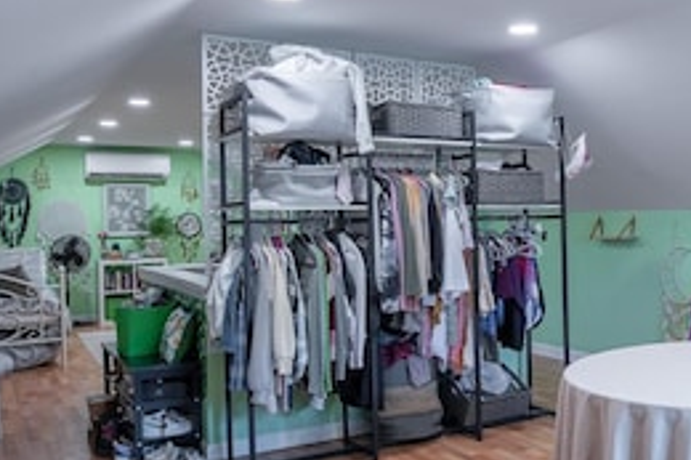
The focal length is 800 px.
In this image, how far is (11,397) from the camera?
21.4 ft

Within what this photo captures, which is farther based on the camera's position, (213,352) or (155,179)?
(155,179)

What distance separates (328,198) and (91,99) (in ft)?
10.3

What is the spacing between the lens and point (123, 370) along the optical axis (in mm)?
4885

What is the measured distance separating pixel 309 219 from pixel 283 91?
3.09 feet

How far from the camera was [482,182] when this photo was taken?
4.63 meters

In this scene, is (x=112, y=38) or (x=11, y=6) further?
(x=112, y=38)

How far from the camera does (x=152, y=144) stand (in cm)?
1085

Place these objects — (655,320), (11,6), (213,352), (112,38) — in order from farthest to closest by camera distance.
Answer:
(655,320), (213,352), (112,38), (11,6)

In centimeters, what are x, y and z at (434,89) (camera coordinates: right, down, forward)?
(60, -93, 520)

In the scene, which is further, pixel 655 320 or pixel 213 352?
pixel 655 320

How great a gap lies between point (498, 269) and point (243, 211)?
156 cm

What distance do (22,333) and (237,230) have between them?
3.46m

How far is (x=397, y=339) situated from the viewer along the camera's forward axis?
455 cm

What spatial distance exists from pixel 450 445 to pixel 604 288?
2.50 metres

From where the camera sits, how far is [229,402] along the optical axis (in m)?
4.39

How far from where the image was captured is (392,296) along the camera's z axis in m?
4.23

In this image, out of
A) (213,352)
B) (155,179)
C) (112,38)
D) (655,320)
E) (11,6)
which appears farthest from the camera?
(155,179)

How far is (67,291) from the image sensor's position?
10.4m

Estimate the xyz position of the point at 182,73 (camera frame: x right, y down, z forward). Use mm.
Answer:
(-1053, -1070, 5684)

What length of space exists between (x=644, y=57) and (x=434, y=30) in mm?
1194

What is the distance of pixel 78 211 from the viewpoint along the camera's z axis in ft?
36.2

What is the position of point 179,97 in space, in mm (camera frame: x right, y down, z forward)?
(-1268, -1076, 6746)
